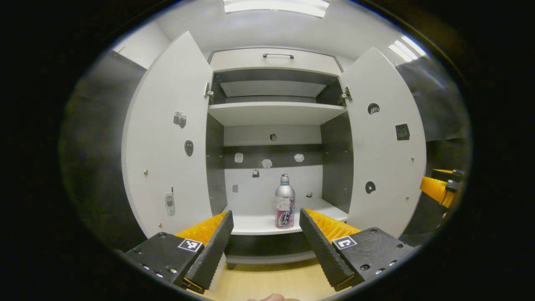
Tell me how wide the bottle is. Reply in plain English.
From the image, the width of the bottle is estimated at 5.9 cm.
